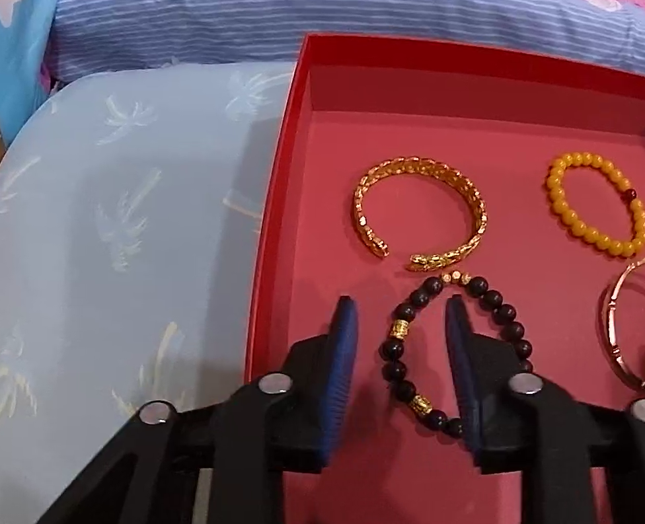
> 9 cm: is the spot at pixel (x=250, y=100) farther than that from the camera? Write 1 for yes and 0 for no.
1
